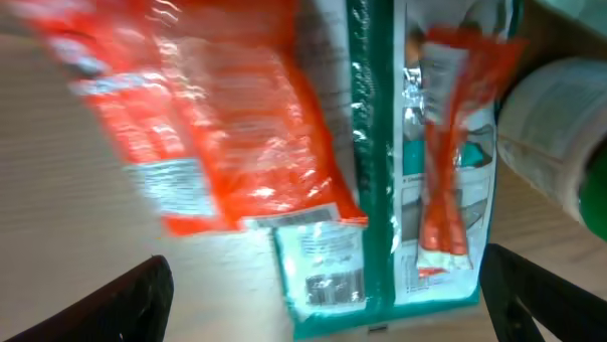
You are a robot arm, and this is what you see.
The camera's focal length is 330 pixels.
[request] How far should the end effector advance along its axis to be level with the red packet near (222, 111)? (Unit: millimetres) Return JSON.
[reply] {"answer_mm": 45}
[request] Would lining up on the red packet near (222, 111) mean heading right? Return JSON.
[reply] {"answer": false}
